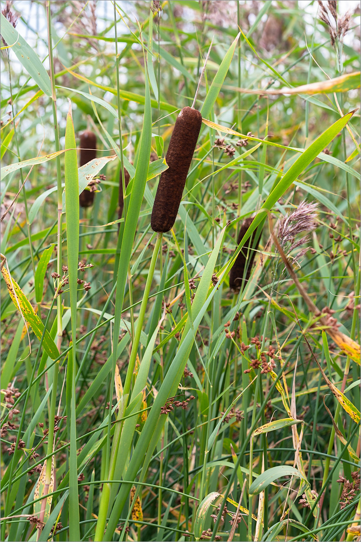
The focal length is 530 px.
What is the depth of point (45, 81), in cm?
95.3
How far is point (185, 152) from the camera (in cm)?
85.8
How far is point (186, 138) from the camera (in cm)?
84.7
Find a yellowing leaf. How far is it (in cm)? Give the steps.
Location: (311, 86)
Endpoints: (226, 87), (359, 81)
Span in pixels = sqrt((359 - 226)^2 + (87 - 81)^2) = 133 px
Physical span ≈ 17.0 cm
Depth = focal length * physical span / span in pixels = 530 * 17.0 / 133 = 67.7 cm
